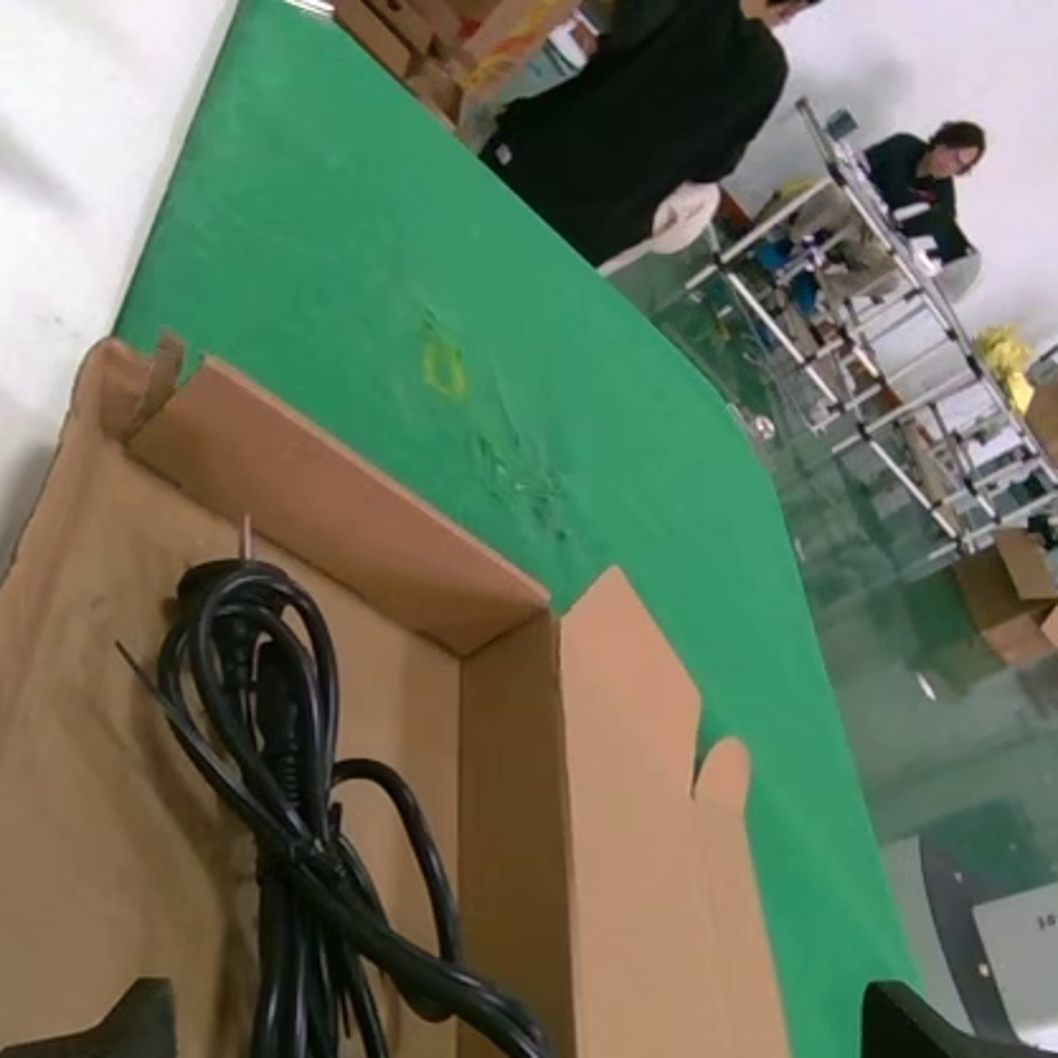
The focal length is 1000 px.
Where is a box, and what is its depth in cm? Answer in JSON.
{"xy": [1016, 607], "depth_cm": 479.3}
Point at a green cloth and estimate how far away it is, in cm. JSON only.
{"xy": [333, 247], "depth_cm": 53.9}
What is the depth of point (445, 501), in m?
0.499
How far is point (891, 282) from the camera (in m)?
4.326
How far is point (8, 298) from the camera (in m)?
0.360
